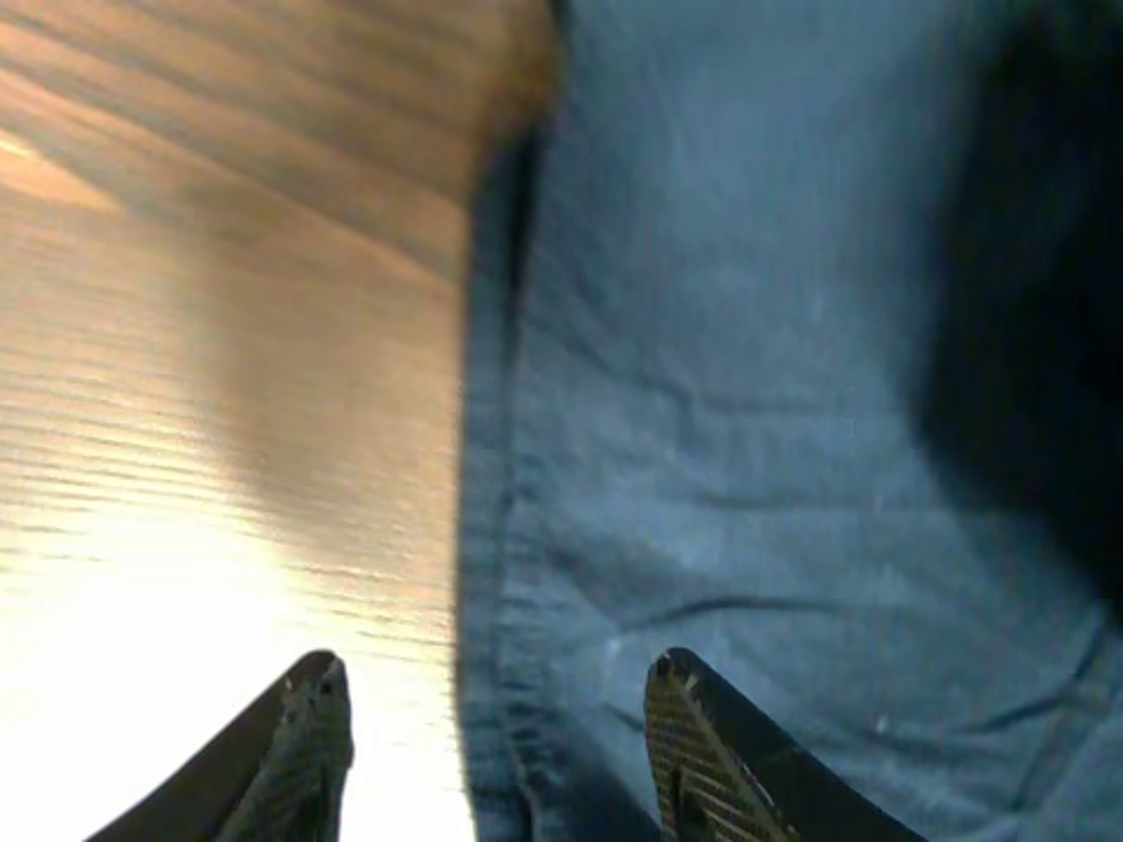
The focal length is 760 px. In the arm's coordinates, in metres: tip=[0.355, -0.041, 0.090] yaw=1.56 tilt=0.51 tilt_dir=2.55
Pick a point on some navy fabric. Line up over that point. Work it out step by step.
Navy fabric: at (740, 501)
Spot straight below the gripper: (376, 541)
Gap right in the picture ≈ 0.110 m
Gap up in the picture ≈ 0.006 m
Picture right, in the arm's axes = (cos(yaw), sin(yaw)) = (cos(1.56), sin(1.56)) = (0.011, 1.000)
Picture up, in the arm's axes = (-sin(yaw), cos(yaw)) = (-1.000, 0.011)
Move = gap right * picture right + gap up * picture up = 0.110 * (0.011, 1.000) + 0.006 * (-1.000, 0.011) = (-0.005, 0.110) m
Goal = tip + move = (0.355, -0.041) + (-0.005, 0.110) = (0.350, 0.069) m
Distance to move = sqrt((-0.005)^2 + 0.110^2) = 0.110 m
Lined up already (within 0.02 m)? 0.110 >= 0.02, so no
